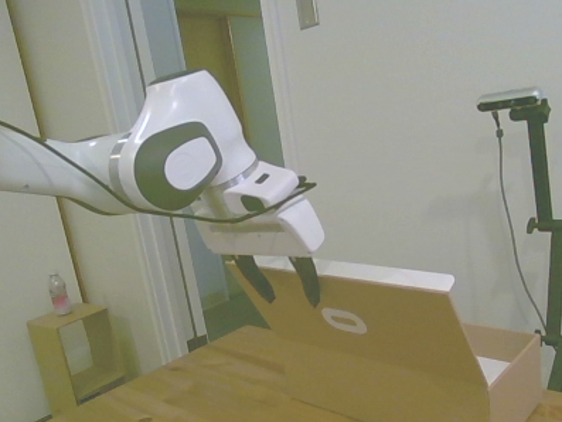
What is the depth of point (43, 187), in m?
0.608
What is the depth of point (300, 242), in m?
0.700
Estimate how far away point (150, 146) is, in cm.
58.0
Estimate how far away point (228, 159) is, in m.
0.666
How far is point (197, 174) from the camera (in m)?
0.612
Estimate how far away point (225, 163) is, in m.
0.664
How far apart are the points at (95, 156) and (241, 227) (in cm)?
20.1
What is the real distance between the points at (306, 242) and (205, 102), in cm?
20.1
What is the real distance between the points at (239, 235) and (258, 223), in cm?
4.8
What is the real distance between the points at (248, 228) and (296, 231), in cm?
9.0
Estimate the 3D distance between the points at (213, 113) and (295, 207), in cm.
14.4
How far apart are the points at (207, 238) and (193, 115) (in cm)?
22.3
